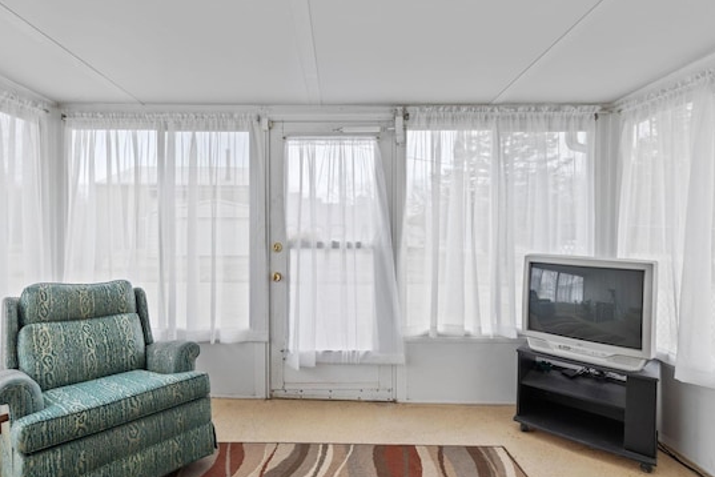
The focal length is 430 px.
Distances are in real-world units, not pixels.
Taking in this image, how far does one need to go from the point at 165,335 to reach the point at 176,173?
1225 millimetres

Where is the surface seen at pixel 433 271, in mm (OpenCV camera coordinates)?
(562, 243, 3281)

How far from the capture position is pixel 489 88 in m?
2.95

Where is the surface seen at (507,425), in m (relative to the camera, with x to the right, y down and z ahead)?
(1.02, 1.28, 3.03)

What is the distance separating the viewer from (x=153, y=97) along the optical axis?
3.11 meters

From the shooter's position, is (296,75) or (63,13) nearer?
(63,13)

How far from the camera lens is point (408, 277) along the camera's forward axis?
11.0 ft

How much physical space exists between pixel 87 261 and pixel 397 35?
2.73m

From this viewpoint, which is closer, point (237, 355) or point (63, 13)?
point (63, 13)

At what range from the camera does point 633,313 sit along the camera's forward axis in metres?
2.61

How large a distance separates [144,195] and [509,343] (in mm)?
3000

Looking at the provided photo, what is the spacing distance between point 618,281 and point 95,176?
3.66 metres

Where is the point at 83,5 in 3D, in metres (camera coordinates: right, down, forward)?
(-1.17, -0.99, 1.79)

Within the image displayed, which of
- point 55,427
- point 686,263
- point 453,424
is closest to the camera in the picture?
point 55,427

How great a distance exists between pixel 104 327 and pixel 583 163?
3.45m

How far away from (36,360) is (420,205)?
258cm

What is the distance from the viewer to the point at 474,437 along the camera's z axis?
9.34ft

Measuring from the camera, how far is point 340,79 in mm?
2740

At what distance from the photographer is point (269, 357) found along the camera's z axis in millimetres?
3370

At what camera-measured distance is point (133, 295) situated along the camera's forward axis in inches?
109

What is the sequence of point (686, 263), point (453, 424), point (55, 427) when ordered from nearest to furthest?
1. point (55, 427)
2. point (686, 263)
3. point (453, 424)

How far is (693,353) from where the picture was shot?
2.46 metres
